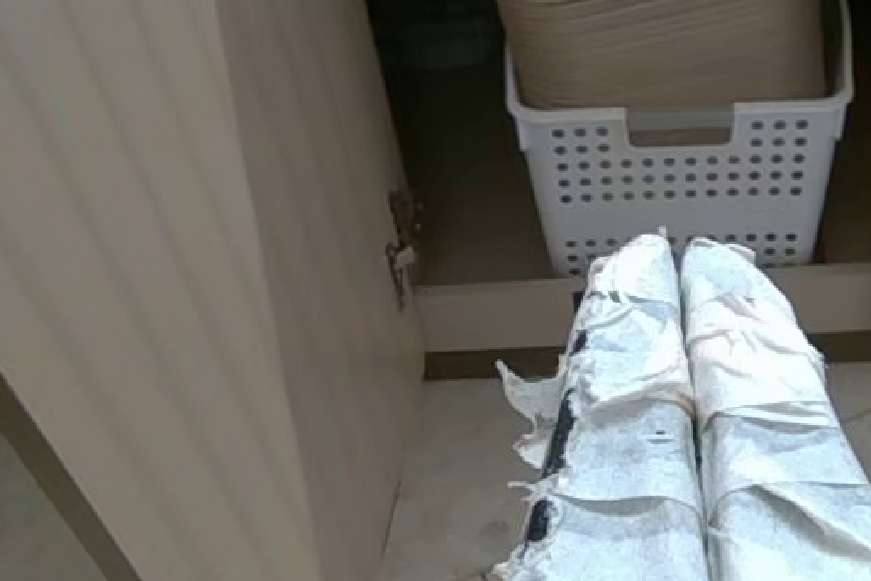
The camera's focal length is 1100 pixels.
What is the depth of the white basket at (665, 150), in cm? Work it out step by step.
Actual span ≈ 24.8 cm
Edges: (532, 187), (849, 100)
Apparent span = √((849 - 532)² + (187 - 100)²) = 329 px
Distance from the camera = focal length × actual span / apparent span = 1100 × 24.8 / 329 = 82.9 cm
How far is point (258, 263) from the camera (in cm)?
58.8
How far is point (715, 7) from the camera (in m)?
0.758
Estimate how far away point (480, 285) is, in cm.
92.0
